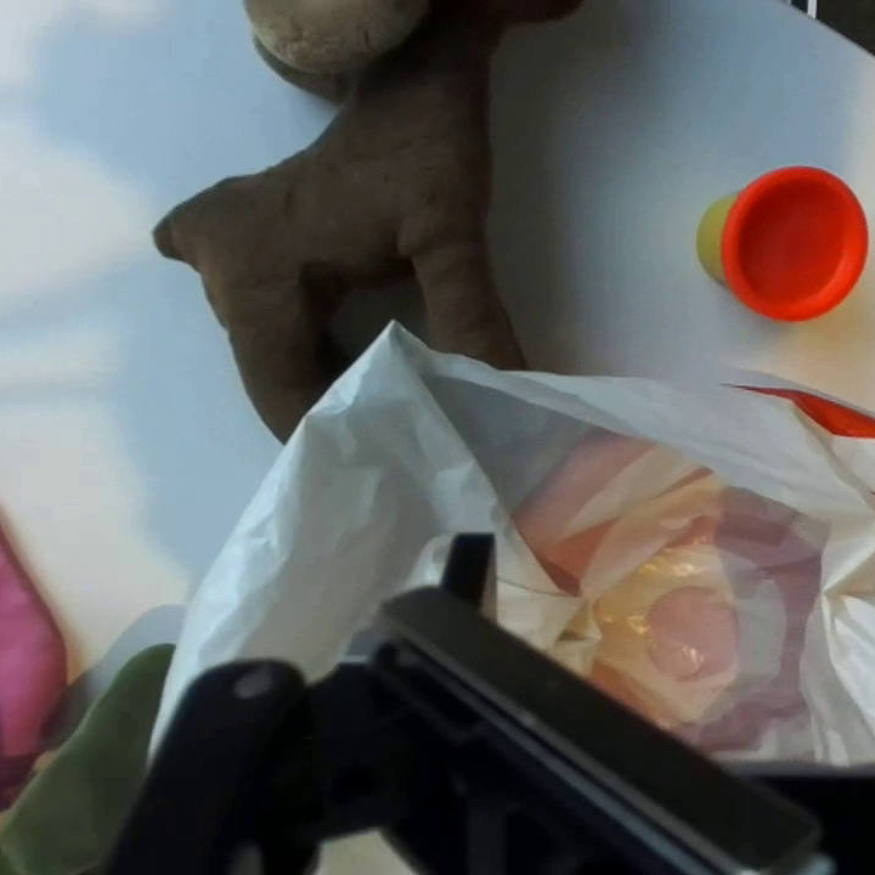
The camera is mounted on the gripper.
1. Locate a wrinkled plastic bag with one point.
(353, 517)
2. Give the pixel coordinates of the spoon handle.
No spoon handle in view.
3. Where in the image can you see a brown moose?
(371, 201)
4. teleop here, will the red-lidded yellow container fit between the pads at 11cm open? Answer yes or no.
Yes.
